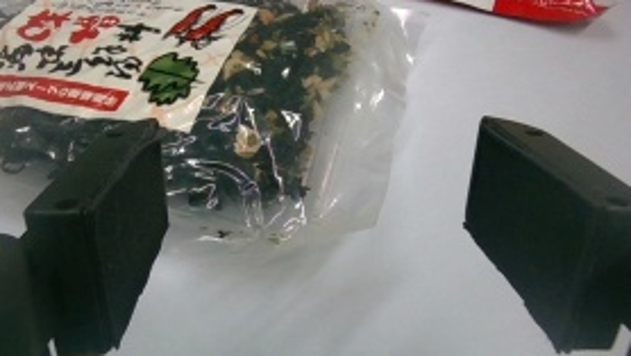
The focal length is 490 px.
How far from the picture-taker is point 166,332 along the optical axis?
171 mm

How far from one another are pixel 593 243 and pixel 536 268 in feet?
0.05

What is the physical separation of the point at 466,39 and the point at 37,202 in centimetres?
26.5

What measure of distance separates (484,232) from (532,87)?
0.19 meters

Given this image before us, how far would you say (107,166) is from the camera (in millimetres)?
84

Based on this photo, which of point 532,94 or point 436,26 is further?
point 436,26

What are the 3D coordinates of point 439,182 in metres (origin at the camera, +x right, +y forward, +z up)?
(0.054, 0.222, -0.002)

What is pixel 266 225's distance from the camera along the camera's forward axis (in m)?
0.18

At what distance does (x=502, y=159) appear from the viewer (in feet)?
0.32

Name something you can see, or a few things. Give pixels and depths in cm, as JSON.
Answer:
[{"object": "seaweed bag", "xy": [148, 82], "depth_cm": 20.9}]

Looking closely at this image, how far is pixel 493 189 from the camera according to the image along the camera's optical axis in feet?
0.33

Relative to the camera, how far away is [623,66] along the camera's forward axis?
28.2 centimetres

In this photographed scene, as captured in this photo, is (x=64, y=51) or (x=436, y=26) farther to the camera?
(x=436, y=26)

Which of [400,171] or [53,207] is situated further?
[400,171]

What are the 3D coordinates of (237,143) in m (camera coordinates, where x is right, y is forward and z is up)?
(-0.032, 0.196, 0.014)

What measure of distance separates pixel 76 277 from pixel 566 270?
3.10 inches

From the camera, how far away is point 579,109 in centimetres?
25.8

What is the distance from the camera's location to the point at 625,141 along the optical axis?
24.6cm
